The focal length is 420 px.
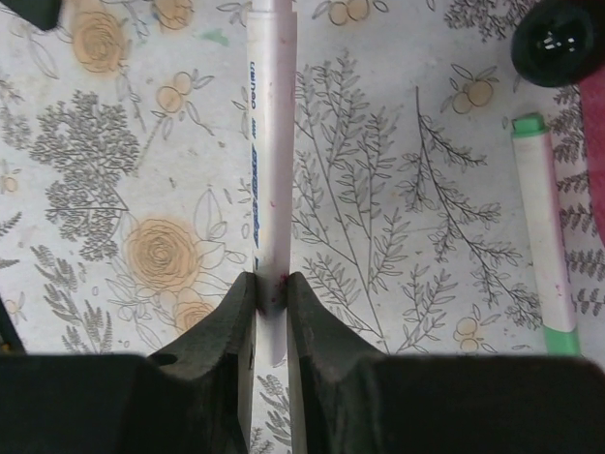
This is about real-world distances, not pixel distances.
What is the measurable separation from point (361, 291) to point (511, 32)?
4.94 inches

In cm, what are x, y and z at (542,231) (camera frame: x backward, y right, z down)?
(-17.8, 9.8, 0.2)

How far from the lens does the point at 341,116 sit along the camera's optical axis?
185 mm

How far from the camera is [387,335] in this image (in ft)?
0.682

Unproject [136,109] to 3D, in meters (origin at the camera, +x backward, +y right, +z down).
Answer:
(-0.194, -0.079, -0.056)

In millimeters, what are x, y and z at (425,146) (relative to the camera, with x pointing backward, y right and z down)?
(-184, 53, -35)

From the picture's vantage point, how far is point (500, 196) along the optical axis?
186 mm

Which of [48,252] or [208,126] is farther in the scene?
[48,252]

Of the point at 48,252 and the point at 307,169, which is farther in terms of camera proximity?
the point at 48,252

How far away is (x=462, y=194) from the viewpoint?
18.7 cm

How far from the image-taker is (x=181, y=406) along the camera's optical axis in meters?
0.044

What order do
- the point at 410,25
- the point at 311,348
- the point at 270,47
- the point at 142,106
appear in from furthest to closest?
the point at 142,106 → the point at 410,25 → the point at 270,47 → the point at 311,348

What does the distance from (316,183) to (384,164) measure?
3.2 cm

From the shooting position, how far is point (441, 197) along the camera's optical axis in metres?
0.189

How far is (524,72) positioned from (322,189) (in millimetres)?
88

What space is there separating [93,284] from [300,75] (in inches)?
6.06

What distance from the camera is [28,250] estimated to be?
0.220m

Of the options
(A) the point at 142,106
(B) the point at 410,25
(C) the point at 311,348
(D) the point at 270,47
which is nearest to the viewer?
(C) the point at 311,348

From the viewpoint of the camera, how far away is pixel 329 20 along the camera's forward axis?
176 mm

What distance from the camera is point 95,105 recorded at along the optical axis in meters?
0.196

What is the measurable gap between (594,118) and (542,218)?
4.1 centimetres

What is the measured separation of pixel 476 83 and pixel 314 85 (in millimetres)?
67

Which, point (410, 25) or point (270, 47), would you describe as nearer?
point (270, 47)
